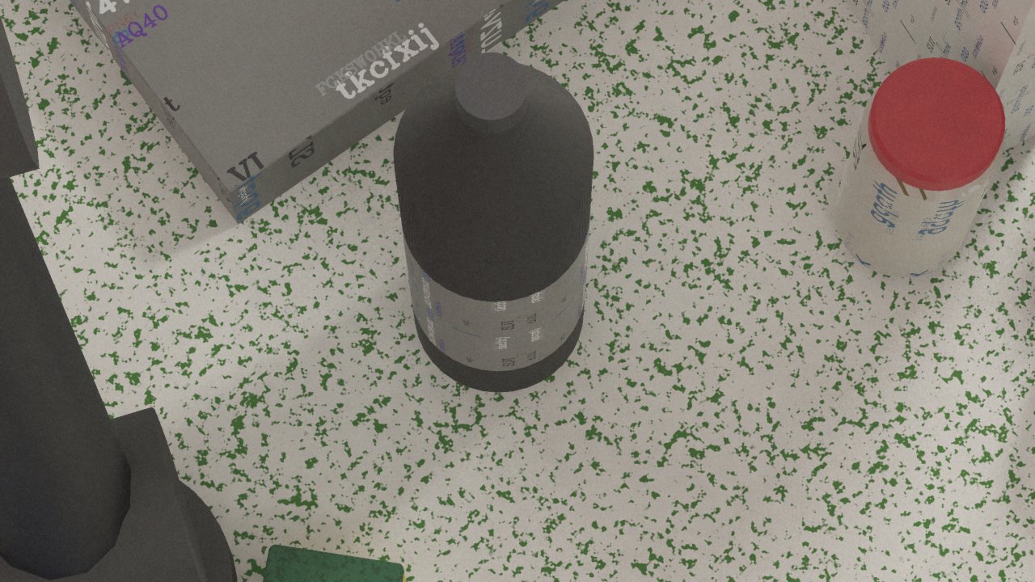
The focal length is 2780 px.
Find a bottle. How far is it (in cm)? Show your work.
Pixel: (496, 221)
Endpoints: (403, 234), (589, 210)
Apparent span = √((589 - 403)² + (234 - 210)²) = 188 px
Real span ≈ 8.6 cm
Distance = focal length × real span / apparent span = 2780 × 8.6 / 188 = 127.2 cm
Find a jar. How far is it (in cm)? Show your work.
Pixel: (919, 166)
Endpoints: (855, 140), (984, 194)
Apparent span = √((984 - 855)² + (194 - 140)²) = 140 px
Real span ≈ 6.7 cm
Distance = focal length × real span / apparent span = 2780 × 6.7 / 140 = 133.0 cm
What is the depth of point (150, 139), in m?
1.47
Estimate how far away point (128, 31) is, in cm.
143.4
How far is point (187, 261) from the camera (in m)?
1.45
